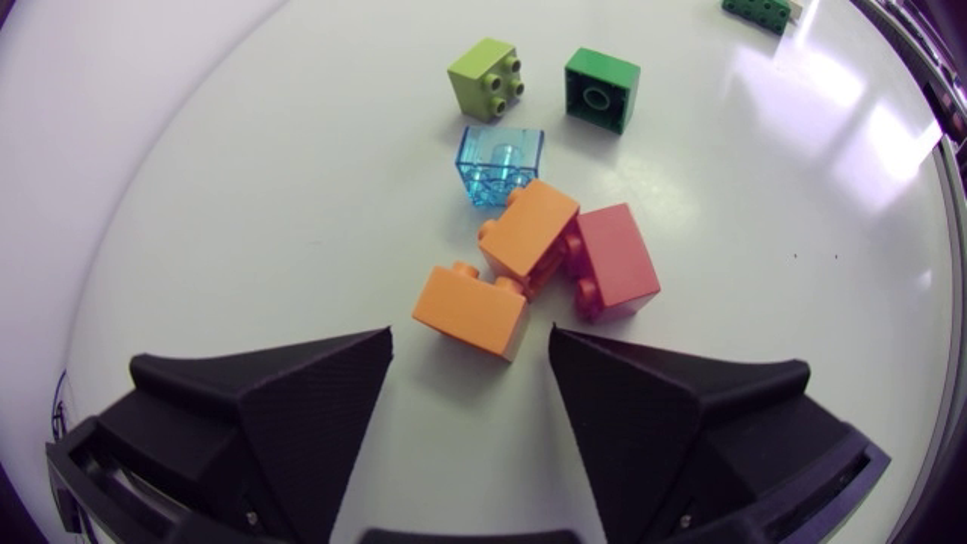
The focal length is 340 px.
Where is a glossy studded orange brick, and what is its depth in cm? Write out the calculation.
Position in the image: (472, 309)
Edges: (459, 341), (485, 281)
Span in the image = sqrt((485 - 459)^2 + (341 - 281)^2) = 65 px
True span: about 2.0 cm
Distance from the camera = focal length * true span / span in the image = 340 * 2.0 / 65 = 10.5 cm
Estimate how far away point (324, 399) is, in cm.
6.7
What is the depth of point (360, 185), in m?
0.173
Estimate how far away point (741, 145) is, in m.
0.131
